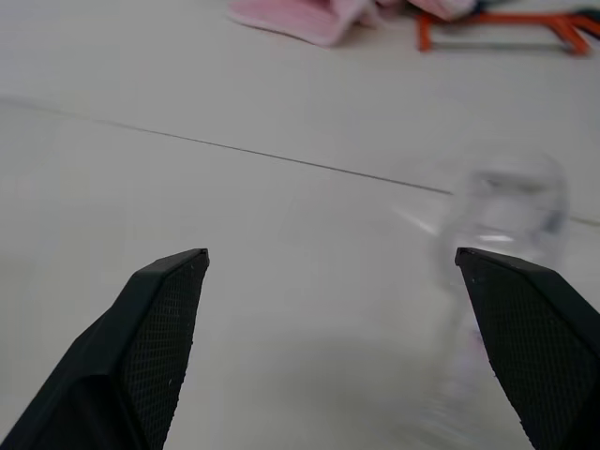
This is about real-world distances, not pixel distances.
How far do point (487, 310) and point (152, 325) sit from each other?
0.076 meters

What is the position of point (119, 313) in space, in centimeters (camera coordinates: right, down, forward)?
(-3.2, 1.6, 6.6)

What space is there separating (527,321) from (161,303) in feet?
0.238

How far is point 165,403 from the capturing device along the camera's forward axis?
72mm

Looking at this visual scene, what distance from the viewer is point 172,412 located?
0.249ft

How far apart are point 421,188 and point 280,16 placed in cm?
30.0

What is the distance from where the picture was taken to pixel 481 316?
0.300 ft

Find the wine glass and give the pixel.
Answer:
(502, 211)

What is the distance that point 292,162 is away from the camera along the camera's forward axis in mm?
315

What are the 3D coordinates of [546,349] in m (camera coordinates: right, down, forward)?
(0.046, 0.023, 0.067)

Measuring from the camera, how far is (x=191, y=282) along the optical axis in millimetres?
91

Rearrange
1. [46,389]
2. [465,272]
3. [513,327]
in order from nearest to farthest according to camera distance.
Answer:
[46,389], [513,327], [465,272]

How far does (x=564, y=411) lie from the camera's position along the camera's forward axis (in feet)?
0.205

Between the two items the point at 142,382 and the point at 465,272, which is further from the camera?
the point at 465,272

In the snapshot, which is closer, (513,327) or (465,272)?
(513,327)

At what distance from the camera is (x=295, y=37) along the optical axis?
43.3cm

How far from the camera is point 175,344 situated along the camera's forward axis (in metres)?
0.078

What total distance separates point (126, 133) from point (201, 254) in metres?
0.286
